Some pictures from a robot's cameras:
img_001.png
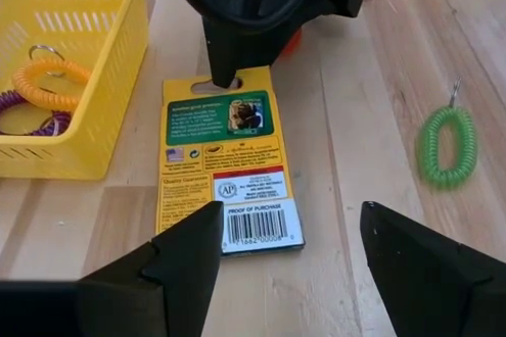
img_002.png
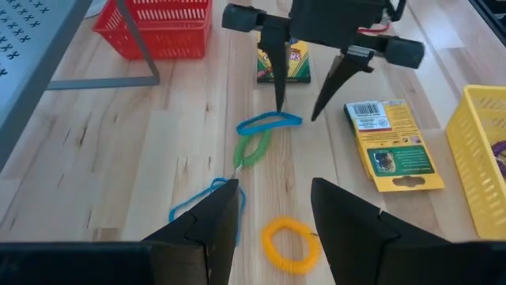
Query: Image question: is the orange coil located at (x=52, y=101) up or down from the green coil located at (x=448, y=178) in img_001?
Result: Up
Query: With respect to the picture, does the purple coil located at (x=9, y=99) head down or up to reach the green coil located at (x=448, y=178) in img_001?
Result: Down
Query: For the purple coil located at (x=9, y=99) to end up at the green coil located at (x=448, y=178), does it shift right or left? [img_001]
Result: Right
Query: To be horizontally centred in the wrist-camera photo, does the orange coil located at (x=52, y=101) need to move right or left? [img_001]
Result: Right
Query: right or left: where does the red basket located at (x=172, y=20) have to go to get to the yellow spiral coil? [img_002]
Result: Right
